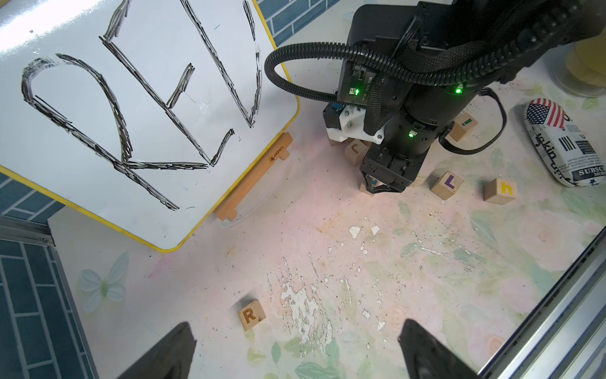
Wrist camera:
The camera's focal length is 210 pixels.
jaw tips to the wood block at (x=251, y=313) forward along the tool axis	6.3 inches.
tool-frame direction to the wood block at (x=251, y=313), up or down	Down.
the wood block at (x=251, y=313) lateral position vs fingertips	Left by 2.7 inches.
